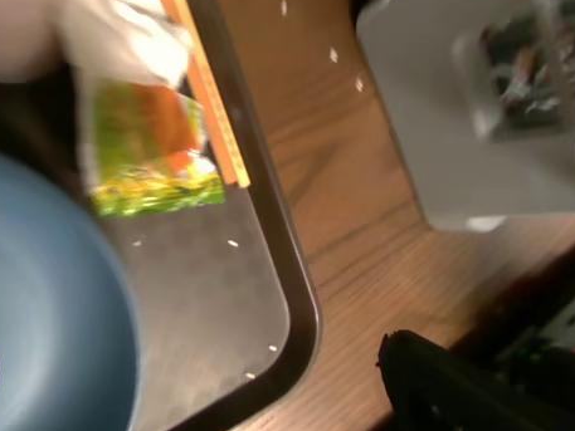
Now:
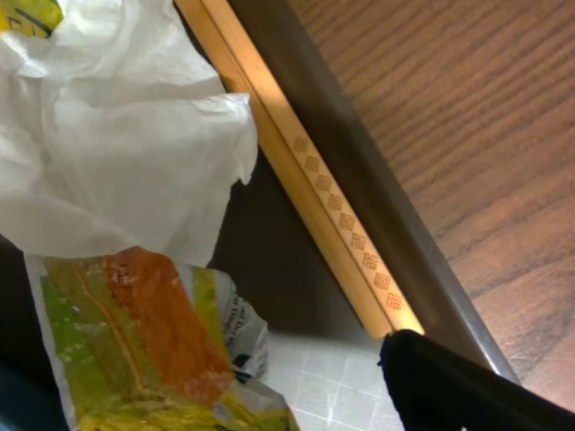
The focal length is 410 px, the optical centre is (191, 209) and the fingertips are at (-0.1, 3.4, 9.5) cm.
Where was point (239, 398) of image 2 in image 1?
[197, 167]
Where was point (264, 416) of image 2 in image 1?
[207, 178]
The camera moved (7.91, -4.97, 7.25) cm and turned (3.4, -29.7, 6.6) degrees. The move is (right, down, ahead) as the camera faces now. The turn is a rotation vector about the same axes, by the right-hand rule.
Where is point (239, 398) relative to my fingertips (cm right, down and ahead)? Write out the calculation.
Same point in image 1: (197, 167)
Lens distortion: small
With the camera's turn undone = (197, 167) rotated by (-3.4, 29.7, -6.6) degrees = (427, 173)
Disparity in y = 173 − 398 = -225 px
Pixels from centre = 173 − 209 = -36 px
Depth = (focal length × move down − pixels from centre × move ahead) ÷ disparity = (410 × (-4.97) − (-36) × 7.25) ÷ (-225) = (-2037.7 − (-261)) ÷ (-225) = -1776.7 ÷ (-225) = 7.9 cm
Right of the camera = (x − centre x) × depth ÷ focal length = (239 − 191) × 7.9 ÷ 410 = 0.9 cm
Down from the camera = (y − centre y) × depth ÷ focal length = (398 − 209) × 7.9 ÷ 410 = 3.6 cm
Offset = (right, down, depth) − fingertips = (0.9, 3.6, 7.9) − (-0.1, 3.4, 9.5) = (1.0, 0.2, -1.6) cm
Between the fingers? yes
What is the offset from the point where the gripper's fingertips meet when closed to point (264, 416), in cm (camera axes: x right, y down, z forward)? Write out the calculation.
Same point in image 1: (207, 178)
Lens distortion: small
With the camera's turn undone = (207, 178) rotated by (-3.4, 29.7, -6.6) degrees = (442, 184)
Disparity in y = 184 − 416 = -232 px
Pixels from centre = 184 − 209 = -25 px
Depth = (focal length × move down − pixels from centre × move ahead) ÷ disparity = (410 × (-4.97) − (-25) × 7.25) ÷ (-232) = (-2037.7 − (-181.25)) ÷ (-232) = -1856.45 ÷ (-232) = 8.0 cm
Right of the camera = (x − centre x) × depth ÷ focal length = (264 − 191) × 8.0 ÷ 410 = 1.4 cm
Down from the camera = (y − centre y) × depth ÷ focal length = (416 − 209) × 8.0 ÷ 410 = 4.0 cm
Offset = (right, down, depth) − fingertips = (1.4, 4.0, 8.0) − (-0.1, 3.4, 9.5) = (1.5, 0.6, -1.5) cm
Between the fingers? yes
